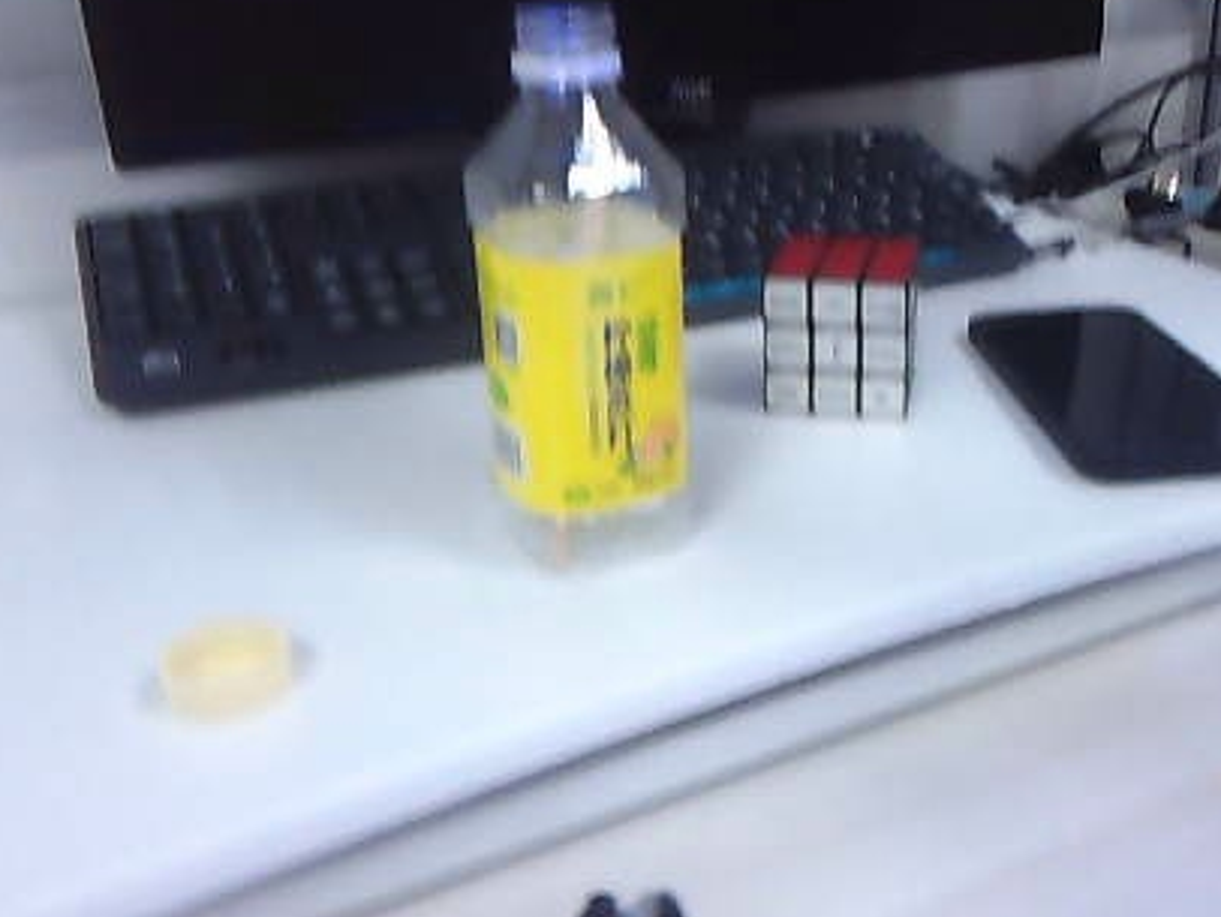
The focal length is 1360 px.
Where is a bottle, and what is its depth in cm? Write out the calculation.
Location: (572, 184)
Edges: (555, 0), (612, 547)
Span in pixels = √((612 - 555)² + (547 - 0)²) = 550 px
True span ≈ 16.9 cm
Distance = focal length · true span / span in pixels = 1360 · 16.9 / 550 = 41.8 cm
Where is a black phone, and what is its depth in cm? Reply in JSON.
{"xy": [1120, 395], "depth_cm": 53.6}
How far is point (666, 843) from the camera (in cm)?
40.6
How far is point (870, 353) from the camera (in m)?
0.535
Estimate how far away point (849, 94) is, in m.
0.874
